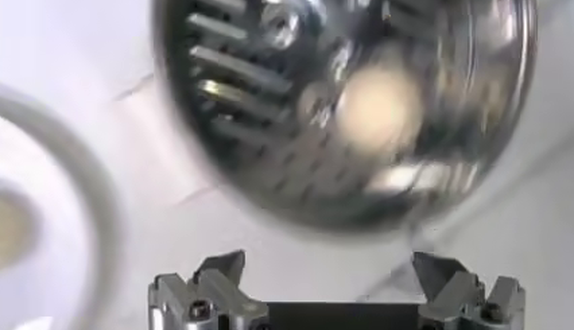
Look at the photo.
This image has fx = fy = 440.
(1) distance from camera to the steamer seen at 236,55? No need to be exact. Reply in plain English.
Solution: 37 cm from the camera.
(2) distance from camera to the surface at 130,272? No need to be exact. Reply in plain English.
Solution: 50 cm from the camera.
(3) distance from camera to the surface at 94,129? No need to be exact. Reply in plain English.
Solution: 48 cm from the camera.
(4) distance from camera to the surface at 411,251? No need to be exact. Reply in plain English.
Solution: 59 cm from the camera.
